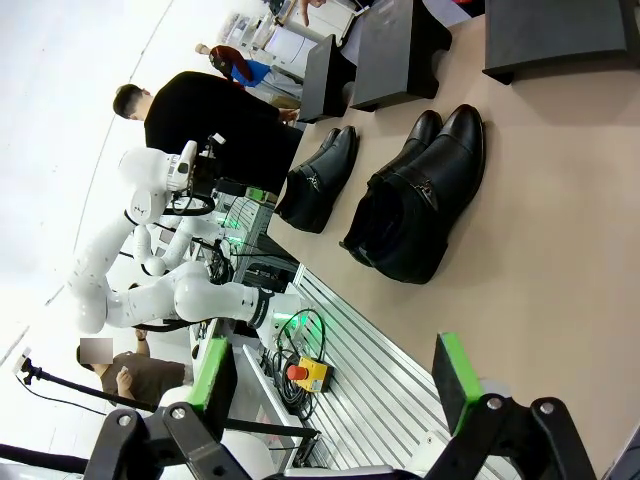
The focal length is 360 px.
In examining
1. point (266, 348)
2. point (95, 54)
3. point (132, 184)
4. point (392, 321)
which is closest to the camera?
point (392, 321)

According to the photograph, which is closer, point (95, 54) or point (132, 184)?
point (132, 184)

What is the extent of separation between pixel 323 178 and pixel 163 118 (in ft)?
2.80

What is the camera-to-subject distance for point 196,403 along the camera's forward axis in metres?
0.11

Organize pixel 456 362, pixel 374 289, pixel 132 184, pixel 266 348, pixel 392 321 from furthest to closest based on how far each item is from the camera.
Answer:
pixel 266 348 > pixel 132 184 > pixel 374 289 > pixel 392 321 > pixel 456 362

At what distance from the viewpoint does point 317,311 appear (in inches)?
41.81

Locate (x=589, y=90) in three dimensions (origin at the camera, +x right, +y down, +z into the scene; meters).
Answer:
(0.318, -0.186, 0.313)

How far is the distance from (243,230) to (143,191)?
5.296 ft

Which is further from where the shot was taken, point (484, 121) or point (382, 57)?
point (382, 57)

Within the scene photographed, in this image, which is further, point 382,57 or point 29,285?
point 29,285

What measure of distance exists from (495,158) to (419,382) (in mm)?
416

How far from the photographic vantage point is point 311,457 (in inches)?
32.53

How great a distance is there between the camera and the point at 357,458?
26.87 inches

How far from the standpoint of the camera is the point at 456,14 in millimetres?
1948

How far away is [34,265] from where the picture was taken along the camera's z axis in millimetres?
4055

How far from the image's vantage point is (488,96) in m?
0.48

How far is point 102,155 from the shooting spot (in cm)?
396.8

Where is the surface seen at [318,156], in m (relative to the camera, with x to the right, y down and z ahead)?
(-0.005, -0.220, 0.856)

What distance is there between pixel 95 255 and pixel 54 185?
435.1cm

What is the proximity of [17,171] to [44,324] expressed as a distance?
212.3 cm

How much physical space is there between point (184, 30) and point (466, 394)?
4912 mm

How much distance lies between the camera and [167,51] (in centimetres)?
379.3

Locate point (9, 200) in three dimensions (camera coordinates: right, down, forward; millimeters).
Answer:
(-4300, -650, 3625)
